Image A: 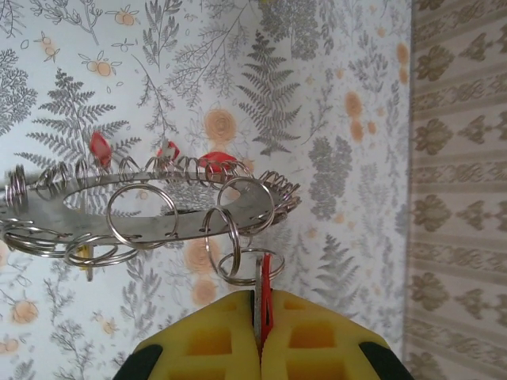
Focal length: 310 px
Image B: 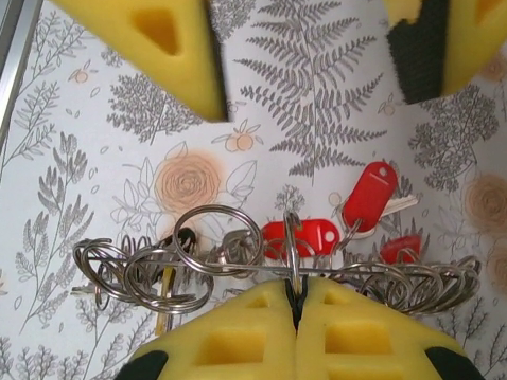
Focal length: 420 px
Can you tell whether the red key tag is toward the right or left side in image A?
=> Left.
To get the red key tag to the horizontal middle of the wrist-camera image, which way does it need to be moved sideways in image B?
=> Left.
